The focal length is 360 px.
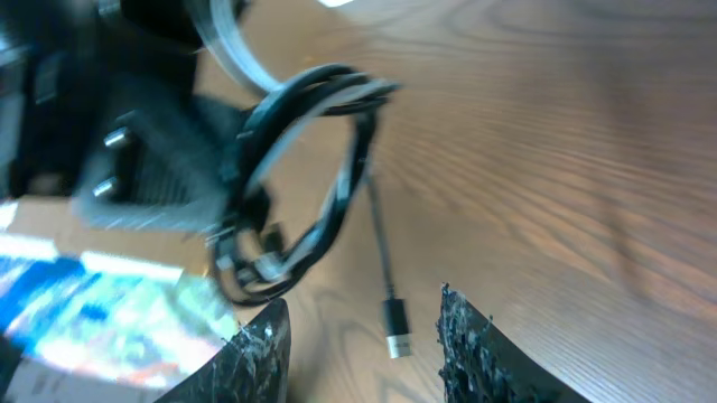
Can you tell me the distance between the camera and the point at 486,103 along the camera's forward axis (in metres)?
0.419

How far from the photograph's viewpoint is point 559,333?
0.288m

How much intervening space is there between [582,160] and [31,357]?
567 mm

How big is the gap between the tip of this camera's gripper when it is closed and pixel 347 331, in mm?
434

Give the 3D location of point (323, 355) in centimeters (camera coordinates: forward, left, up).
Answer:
(53.2, 4.7, -22.9)

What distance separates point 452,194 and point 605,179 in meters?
0.158

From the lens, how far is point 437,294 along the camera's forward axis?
0.396 metres

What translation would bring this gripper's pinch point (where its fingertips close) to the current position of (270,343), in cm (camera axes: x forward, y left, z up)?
(-1.6, 1.8, 0.4)

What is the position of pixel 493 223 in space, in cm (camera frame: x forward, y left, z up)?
(36.6, -13.9, -2.4)

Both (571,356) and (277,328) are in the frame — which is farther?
(571,356)

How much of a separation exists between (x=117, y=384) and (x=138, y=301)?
0.642m

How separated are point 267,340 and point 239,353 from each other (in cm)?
1.1

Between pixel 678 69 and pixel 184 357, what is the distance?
1242 millimetres

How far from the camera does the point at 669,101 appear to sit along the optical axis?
27.3cm

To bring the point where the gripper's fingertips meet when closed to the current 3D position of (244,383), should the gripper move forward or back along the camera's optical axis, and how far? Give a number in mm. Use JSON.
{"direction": "back", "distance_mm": 31}

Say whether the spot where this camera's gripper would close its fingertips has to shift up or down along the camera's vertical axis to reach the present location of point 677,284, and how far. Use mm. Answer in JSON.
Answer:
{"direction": "down", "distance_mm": 22}

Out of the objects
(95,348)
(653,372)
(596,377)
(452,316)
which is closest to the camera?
(452,316)

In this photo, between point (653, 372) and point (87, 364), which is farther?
point (87, 364)

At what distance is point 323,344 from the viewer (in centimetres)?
54.1

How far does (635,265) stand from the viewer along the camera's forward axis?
0.260 metres

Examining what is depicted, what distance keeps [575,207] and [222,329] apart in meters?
1.069

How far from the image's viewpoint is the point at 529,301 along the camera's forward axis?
1.032 ft

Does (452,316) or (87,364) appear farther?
(87,364)

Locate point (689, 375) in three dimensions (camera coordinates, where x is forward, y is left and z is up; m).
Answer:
(0.223, -0.206, -0.109)

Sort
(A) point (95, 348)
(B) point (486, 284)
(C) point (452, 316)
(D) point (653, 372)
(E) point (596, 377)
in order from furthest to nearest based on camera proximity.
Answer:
(A) point (95, 348) → (B) point (486, 284) → (E) point (596, 377) → (D) point (653, 372) → (C) point (452, 316)

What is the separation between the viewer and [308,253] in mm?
192

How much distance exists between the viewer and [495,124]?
39.9 centimetres
